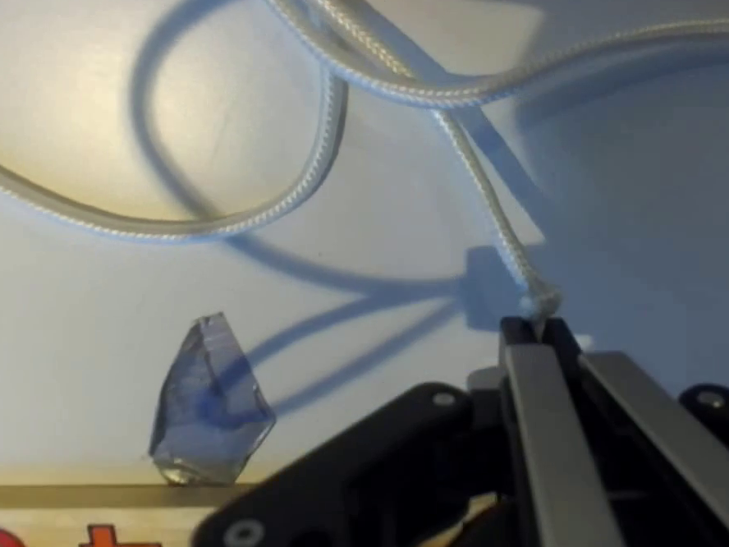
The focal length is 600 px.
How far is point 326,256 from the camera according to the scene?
19.2 centimetres

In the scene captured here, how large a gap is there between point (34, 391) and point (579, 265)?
0.614 ft

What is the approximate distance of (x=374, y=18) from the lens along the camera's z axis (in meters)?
0.169

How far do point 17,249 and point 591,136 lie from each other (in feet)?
0.584

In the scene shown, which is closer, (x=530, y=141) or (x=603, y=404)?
(x=603, y=404)

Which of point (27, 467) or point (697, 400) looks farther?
point (27, 467)

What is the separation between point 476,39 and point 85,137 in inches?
4.54

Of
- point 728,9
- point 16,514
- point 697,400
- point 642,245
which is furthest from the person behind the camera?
point 16,514

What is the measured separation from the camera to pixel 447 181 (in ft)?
0.595

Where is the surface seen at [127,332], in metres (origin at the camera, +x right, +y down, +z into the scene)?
(-0.076, 0.019, 0.205)

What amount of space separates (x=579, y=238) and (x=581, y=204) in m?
0.011

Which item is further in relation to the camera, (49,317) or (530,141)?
(49,317)

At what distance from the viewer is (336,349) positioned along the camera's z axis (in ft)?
0.670

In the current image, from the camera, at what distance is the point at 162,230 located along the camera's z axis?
188 mm

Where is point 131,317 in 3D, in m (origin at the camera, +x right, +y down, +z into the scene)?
(-0.074, 0.014, 0.203)

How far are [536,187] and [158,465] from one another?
0.537ft

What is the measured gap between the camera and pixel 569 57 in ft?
0.552

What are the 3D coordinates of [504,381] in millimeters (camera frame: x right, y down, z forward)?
(30, 23, 126)

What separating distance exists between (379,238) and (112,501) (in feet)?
0.437

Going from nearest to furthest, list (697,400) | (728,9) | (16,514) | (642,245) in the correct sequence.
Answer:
(697,400)
(728,9)
(642,245)
(16,514)

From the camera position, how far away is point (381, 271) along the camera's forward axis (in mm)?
193

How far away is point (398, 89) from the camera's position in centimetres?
16.3

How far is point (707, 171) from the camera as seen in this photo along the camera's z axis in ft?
0.587
